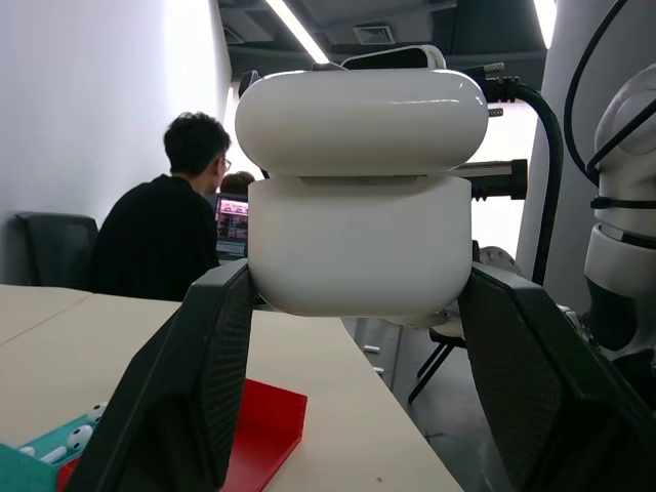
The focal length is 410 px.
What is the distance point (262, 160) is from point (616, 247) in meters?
0.312

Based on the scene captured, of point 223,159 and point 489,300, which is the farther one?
point 223,159

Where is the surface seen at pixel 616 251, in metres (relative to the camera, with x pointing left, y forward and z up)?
(-0.215, 0.295, -0.002)

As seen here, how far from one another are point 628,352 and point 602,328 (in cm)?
2.3

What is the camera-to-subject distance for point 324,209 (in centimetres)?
8.7

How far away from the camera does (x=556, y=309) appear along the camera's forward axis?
6.9cm

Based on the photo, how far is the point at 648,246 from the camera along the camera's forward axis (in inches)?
11.02

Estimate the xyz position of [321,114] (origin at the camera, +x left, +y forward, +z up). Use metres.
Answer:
(0.001, 0.074, 0.025)

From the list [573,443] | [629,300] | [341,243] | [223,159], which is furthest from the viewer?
[223,159]

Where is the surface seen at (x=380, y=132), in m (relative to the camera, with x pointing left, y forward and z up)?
(-0.010, 0.075, 0.022)

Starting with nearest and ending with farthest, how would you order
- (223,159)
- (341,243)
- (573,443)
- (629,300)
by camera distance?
(573,443) → (341,243) → (629,300) → (223,159)

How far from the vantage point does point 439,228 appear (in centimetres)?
8.5

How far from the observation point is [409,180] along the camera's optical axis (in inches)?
3.37

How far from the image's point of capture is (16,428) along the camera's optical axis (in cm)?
29.7

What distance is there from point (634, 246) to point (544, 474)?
291 millimetres

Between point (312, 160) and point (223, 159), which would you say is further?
point (223, 159)

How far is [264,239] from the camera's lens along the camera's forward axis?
0.292ft

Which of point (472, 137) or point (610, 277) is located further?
point (610, 277)

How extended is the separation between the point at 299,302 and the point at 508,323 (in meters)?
0.042

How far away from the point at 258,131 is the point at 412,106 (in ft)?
0.095

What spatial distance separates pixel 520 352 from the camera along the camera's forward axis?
67 millimetres

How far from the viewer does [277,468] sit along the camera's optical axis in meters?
0.284
